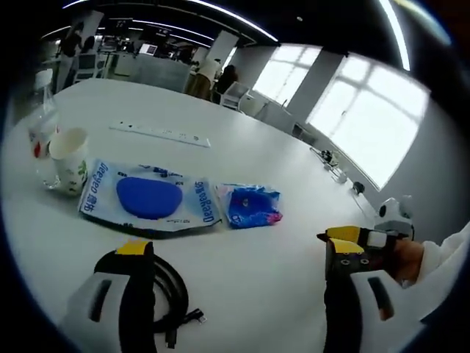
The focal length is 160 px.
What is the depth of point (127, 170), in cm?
21.4
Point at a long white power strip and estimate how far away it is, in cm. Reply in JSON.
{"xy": [126, 126], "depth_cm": 31.4}
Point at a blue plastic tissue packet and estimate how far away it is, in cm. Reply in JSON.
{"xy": [248, 205], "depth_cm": 29.5}
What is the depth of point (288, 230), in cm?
31.0
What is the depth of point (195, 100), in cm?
79.0
